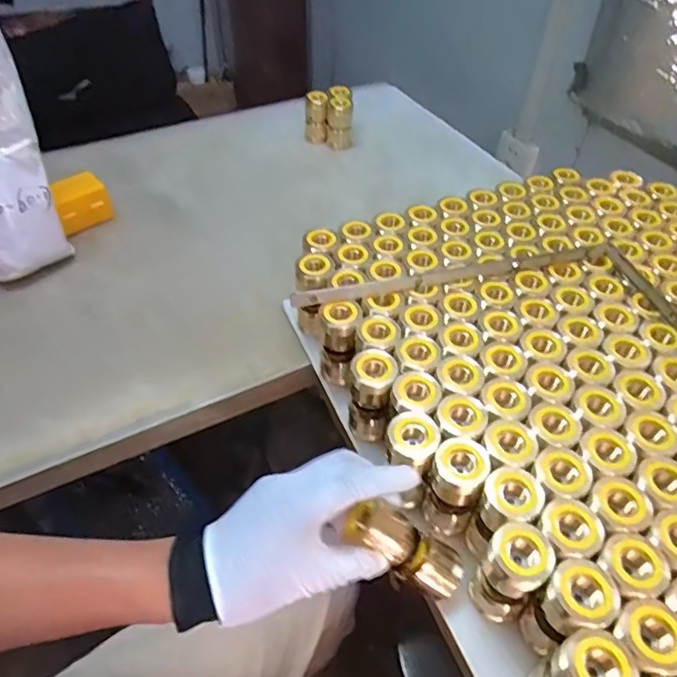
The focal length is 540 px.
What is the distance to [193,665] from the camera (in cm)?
50.6

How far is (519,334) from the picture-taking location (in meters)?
0.495

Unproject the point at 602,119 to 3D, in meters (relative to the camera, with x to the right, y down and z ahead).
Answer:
(0.410, -0.340, 0.836)

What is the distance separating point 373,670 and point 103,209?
936 mm

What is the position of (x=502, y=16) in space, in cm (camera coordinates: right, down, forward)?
(52.1, -102.3, 170.7)

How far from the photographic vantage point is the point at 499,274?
1.788 ft

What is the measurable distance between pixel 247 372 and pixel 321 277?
5.01 inches

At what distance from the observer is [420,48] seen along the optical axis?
180.8 cm

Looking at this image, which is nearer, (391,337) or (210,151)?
(391,337)

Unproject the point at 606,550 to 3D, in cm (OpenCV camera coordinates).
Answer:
(18.1, 14.3, 36.3)

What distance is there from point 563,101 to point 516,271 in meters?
0.541

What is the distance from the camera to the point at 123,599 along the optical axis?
354 mm

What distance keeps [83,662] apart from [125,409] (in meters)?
0.255

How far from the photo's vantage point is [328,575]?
36.3cm

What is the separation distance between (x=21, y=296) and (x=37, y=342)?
0.072 metres

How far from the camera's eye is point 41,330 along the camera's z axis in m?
0.613

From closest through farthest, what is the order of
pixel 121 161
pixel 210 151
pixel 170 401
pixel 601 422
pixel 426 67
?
1. pixel 601 422
2. pixel 170 401
3. pixel 210 151
4. pixel 121 161
5. pixel 426 67

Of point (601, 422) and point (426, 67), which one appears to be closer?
point (601, 422)

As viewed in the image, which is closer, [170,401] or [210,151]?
[170,401]

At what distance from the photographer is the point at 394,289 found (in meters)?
0.526

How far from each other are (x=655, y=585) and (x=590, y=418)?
0.435 ft

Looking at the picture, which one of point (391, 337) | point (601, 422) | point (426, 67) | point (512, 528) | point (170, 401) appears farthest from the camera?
point (426, 67)

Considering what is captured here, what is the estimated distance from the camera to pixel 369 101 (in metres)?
1.009
